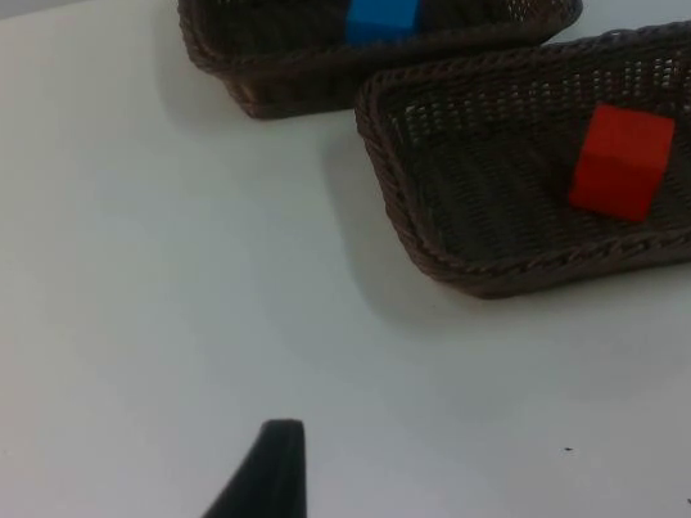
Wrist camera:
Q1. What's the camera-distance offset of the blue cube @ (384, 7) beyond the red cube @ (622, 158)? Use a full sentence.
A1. The depth of the blue cube @ (384, 7) exceeds that of the red cube @ (622, 158) by 9.9cm.

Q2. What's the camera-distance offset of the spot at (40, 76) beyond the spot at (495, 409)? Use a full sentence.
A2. The depth of the spot at (40, 76) exceeds that of the spot at (495, 409) by 20.0cm.

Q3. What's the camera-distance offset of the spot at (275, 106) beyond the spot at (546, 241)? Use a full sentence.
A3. The depth of the spot at (275, 106) exceeds that of the spot at (546, 241) by 8.4cm.

